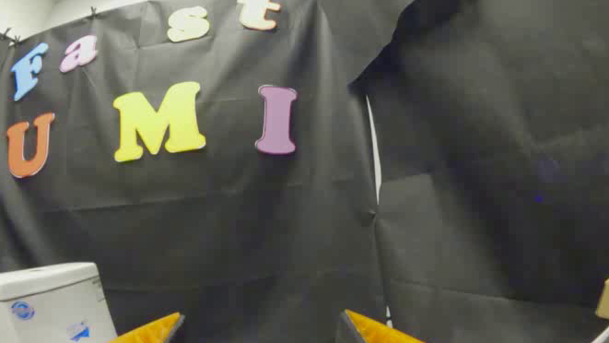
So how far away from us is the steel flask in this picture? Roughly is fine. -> I can't find the steel flask in this picture.
